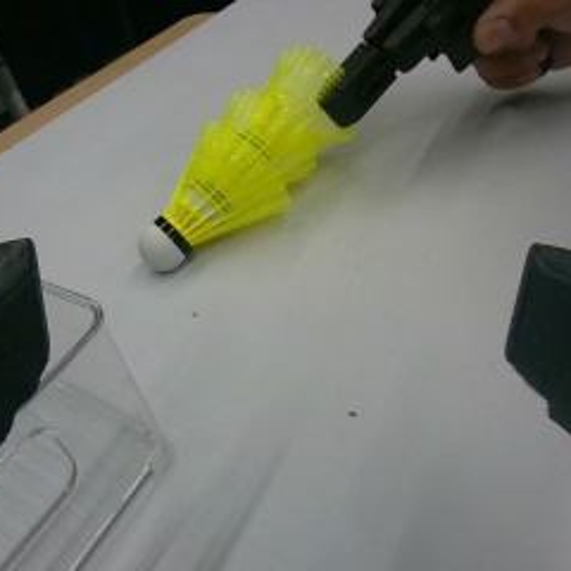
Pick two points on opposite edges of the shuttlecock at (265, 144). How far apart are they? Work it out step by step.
Physical size: about 15.4 cm
Opposite edges: (151, 268), (337, 67)
Size in pixels = sqrt((337 - 151)^2 + (268 - 67)^2) = 274 px
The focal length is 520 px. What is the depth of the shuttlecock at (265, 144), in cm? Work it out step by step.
Distance from the camera = focal length * physical size / size in pixels = 520 * 15.4 / 274 = 29.2 cm
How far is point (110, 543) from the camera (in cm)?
18.1
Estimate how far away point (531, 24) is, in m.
0.261
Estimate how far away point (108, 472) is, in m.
0.179
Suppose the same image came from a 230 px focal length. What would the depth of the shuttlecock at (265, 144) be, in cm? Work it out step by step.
Distance from the camera = focal length * physical size / size in pixels = 230 * 15.4 / 274 = 12.9 cm
